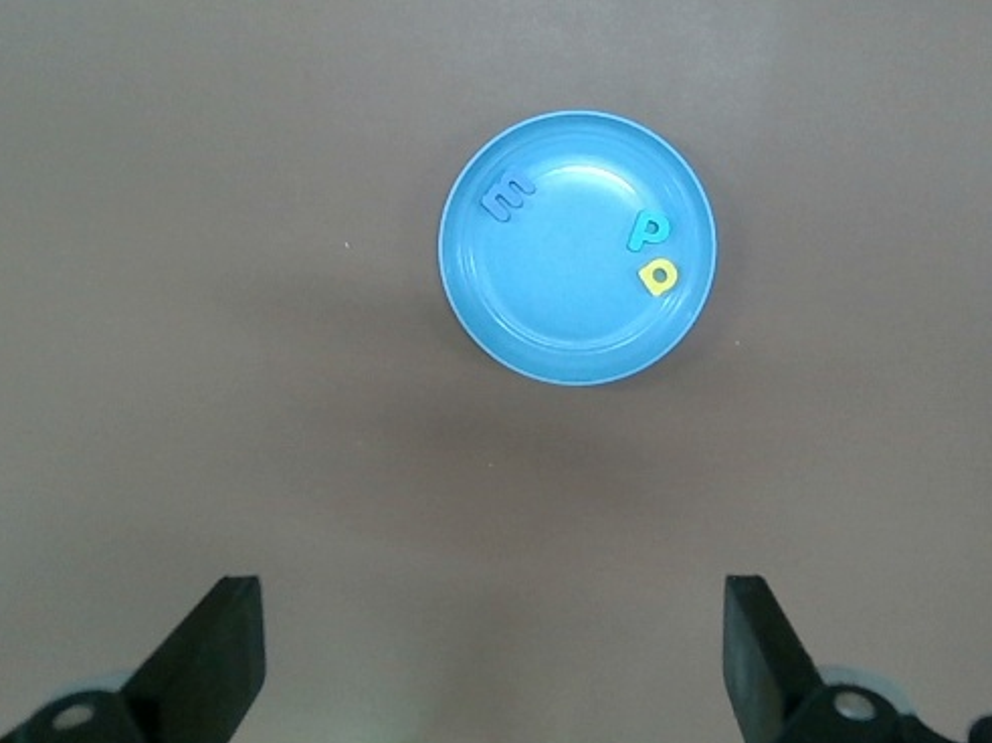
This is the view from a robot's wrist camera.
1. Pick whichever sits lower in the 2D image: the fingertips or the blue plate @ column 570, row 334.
The fingertips.
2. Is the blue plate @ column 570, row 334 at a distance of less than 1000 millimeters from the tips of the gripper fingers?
Yes.
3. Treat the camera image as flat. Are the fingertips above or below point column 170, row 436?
Below.
